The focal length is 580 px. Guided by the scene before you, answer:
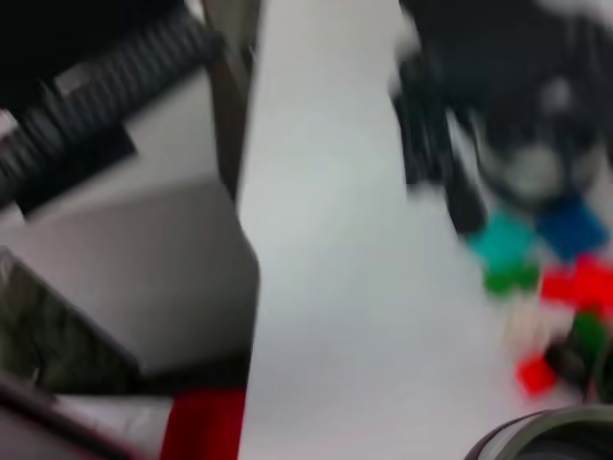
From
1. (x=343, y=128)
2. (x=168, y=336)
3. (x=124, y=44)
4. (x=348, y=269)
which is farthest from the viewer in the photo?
(x=168, y=336)

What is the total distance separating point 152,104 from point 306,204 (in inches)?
17.99

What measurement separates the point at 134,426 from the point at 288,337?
578mm

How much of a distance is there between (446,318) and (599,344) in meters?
0.085

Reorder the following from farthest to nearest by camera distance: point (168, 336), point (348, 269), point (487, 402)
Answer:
point (168, 336) → point (348, 269) → point (487, 402)

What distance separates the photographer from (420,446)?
0.329 metres

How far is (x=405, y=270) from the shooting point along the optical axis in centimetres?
38.6

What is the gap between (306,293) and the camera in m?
0.394

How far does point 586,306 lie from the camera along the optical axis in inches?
13.41

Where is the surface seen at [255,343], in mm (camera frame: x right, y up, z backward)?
(-38, -73, -383)

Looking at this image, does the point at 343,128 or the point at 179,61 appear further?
the point at 179,61

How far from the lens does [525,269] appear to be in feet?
1.172

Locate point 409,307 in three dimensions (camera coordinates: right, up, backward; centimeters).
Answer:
(6.2, -4.7, -37.2)

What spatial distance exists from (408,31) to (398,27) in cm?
1.0

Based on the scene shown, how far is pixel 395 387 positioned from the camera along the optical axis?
349mm

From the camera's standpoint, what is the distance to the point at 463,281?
0.373 metres

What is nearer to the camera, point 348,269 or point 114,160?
point 348,269

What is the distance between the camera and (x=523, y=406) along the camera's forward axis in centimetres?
32.8

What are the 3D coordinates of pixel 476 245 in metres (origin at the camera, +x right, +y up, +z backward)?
(0.105, -0.008, -0.374)

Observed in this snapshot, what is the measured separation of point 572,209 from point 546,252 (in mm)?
32

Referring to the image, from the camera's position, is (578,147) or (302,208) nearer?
(578,147)

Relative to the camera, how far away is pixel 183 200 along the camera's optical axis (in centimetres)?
75.2
